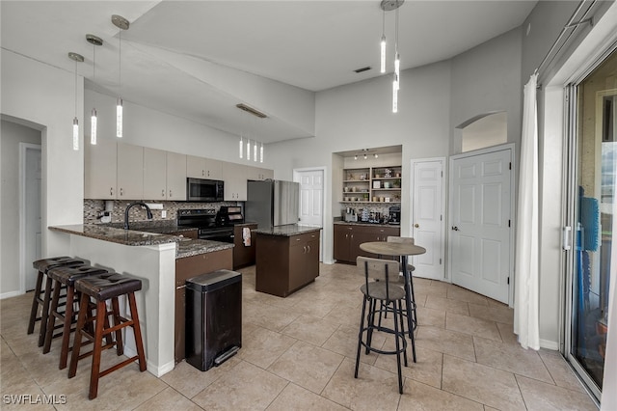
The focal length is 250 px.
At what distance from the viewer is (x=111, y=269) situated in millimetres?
2271

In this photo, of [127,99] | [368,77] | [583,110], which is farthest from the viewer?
[368,77]

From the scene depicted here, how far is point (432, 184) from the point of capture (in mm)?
4301

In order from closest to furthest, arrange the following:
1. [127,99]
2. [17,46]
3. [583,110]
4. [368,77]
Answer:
[583,110], [17,46], [127,99], [368,77]

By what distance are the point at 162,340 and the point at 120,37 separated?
275 cm

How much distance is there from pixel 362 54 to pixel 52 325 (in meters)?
4.64

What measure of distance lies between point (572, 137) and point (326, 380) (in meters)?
2.88

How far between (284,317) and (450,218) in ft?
10.1

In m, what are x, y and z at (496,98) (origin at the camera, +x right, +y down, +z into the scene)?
(2.48, -1.41, 3.31)

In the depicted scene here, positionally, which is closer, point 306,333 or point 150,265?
point 150,265

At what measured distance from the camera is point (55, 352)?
213 cm

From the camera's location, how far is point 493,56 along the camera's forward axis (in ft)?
11.1

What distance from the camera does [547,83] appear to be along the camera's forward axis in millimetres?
2217

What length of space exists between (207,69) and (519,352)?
14.7 ft

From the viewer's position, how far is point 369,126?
4.95m

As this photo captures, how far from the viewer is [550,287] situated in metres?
2.25

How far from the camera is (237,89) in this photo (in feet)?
11.8

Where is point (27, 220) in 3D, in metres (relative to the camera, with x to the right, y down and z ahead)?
(-3.83, 0.20, 3.41)

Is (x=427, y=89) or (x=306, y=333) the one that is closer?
(x=306, y=333)

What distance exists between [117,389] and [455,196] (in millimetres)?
4547

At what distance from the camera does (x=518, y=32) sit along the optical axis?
3.10m

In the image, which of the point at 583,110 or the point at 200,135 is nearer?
the point at 583,110

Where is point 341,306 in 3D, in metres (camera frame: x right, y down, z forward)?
(0.42, 1.28, 3.17)
